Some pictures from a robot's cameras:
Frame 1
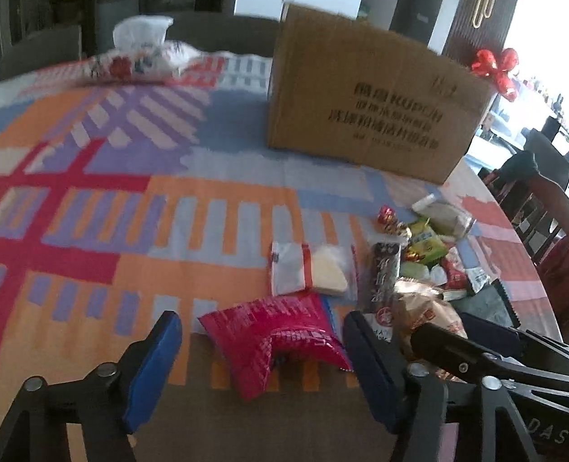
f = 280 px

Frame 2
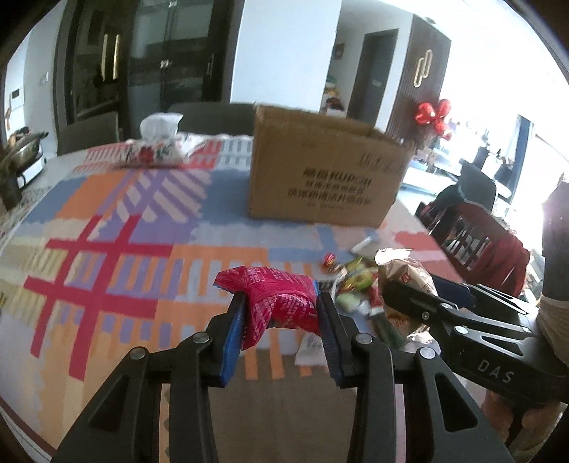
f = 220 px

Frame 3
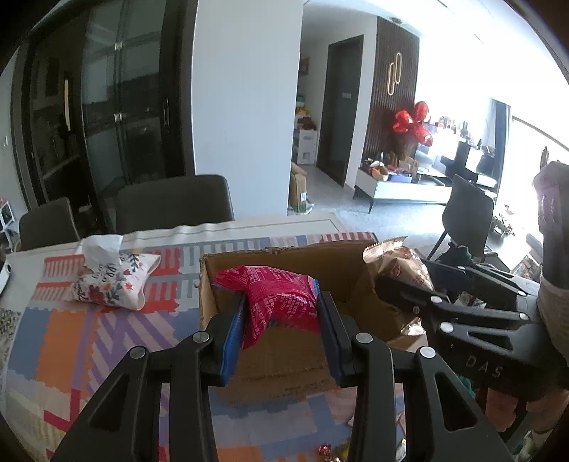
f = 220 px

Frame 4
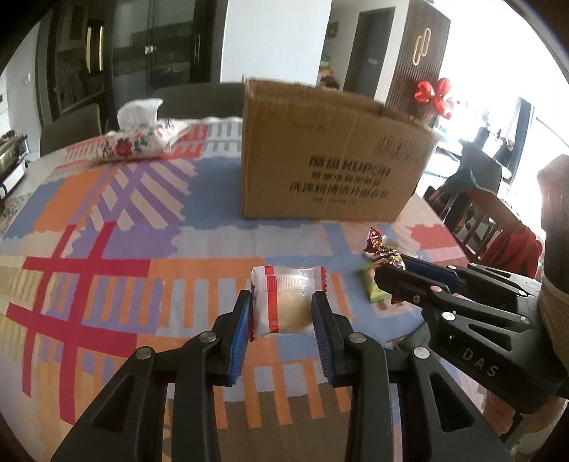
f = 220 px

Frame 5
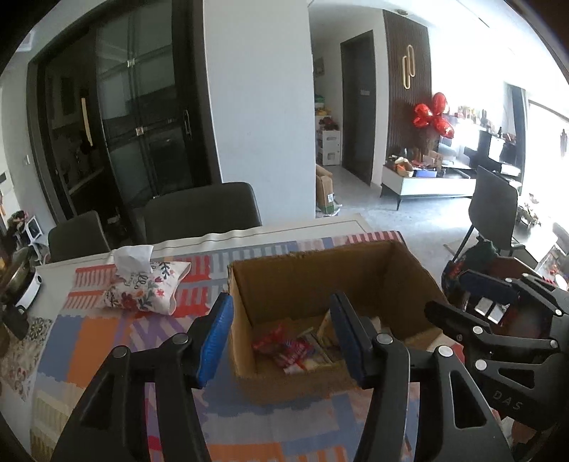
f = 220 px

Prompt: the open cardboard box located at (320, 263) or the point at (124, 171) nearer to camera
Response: The closer one is the open cardboard box located at (320, 263).

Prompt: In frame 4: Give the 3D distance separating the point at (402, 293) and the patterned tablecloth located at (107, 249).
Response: Roughly 0.303 meters in a straight line.

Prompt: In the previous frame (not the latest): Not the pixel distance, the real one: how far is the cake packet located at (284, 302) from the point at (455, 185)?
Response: Somewhere around 0.623 meters.

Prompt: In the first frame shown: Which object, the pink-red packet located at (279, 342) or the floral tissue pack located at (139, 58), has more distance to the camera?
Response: The floral tissue pack, it's more distant.

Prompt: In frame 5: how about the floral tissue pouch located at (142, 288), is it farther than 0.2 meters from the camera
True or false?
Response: true

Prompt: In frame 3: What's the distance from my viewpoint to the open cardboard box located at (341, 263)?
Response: Somewhere near 0.296 meters.

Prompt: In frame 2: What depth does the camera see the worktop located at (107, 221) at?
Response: I'd estimate 0.276 meters.

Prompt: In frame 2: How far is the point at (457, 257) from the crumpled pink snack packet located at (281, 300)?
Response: They're about 0.678 meters apart.

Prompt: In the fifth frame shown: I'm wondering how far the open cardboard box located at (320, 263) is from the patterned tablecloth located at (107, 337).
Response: I get 0.448 meters.

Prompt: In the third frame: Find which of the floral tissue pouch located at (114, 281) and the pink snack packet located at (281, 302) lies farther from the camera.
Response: The floral tissue pouch is deeper.

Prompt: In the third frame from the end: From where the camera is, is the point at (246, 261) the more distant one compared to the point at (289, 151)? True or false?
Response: false

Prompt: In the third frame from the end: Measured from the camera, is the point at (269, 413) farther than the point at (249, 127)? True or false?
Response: false

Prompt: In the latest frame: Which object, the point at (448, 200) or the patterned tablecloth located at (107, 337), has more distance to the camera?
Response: That's the point at (448, 200).

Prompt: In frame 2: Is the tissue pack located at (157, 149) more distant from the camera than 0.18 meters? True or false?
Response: true

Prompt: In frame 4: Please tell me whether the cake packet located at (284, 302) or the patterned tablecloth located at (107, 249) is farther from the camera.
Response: That's the patterned tablecloth.

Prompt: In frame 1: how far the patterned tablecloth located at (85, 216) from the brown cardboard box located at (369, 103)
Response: approx 0.266 meters

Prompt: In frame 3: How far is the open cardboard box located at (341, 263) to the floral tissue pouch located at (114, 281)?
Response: Roughly 0.386 meters.

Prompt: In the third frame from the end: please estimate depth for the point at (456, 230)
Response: Looks like 1.110 meters.

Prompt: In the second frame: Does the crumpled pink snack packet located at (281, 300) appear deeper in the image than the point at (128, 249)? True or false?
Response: false

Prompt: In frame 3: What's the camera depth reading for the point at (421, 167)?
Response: Approximately 2.372 meters.

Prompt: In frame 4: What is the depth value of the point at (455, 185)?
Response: Estimated at 0.456 meters.

